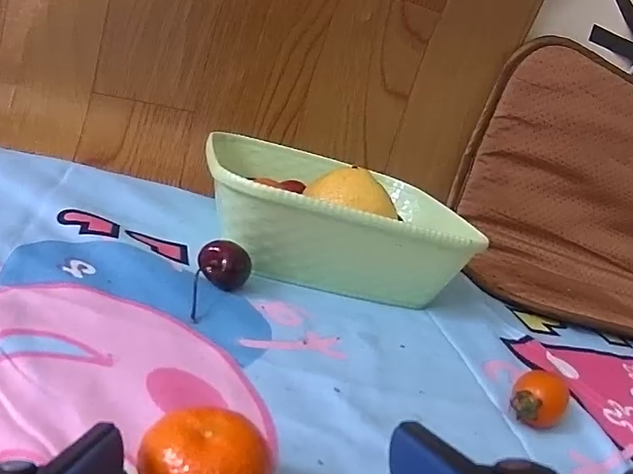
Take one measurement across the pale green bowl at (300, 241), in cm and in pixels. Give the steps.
Real size ~ 14.8 cm
Opposite edges: (215, 195), (466, 261)
Apparent size = sqrt((466 - 215)**2 + (261 - 195)**2) = 260 px
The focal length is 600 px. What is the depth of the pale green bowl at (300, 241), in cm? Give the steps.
Distance from the camera = focal length * real size / apparent size = 600 * 14.8 / 260 = 34.2 cm
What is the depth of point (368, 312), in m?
0.327
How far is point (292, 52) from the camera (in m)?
0.461
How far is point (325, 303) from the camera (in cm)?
32.3
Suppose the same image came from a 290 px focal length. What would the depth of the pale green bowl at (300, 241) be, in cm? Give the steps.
Distance from the camera = focal length * real size / apparent size = 290 * 14.8 / 260 = 16.5 cm
